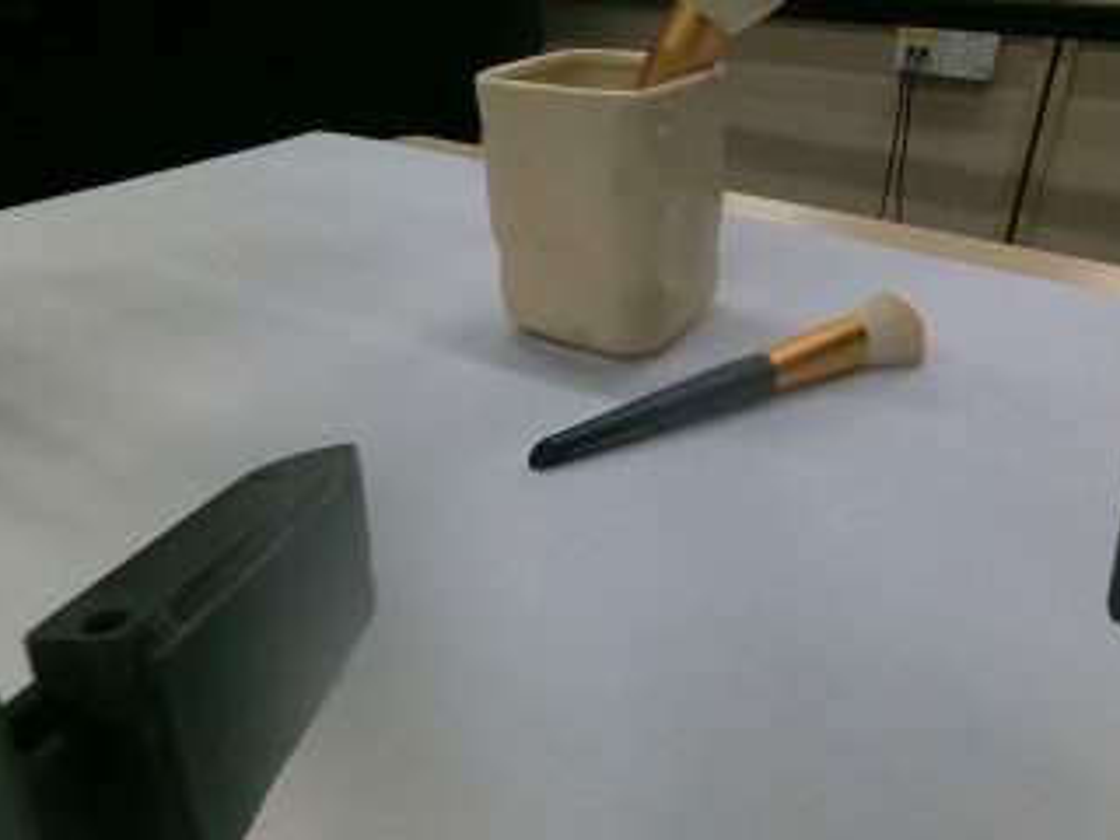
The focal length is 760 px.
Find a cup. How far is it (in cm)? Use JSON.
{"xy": [603, 148], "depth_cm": 27.0}
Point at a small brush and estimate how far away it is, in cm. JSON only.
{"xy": [673, 61], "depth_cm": 29.3}
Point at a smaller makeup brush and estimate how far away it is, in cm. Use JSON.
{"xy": [876, 337], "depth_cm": 31.0}
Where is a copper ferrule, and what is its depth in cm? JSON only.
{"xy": [813, 358], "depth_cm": 30.1}
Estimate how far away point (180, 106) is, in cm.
105.7
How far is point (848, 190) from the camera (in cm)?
154.0
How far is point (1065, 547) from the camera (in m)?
0.231
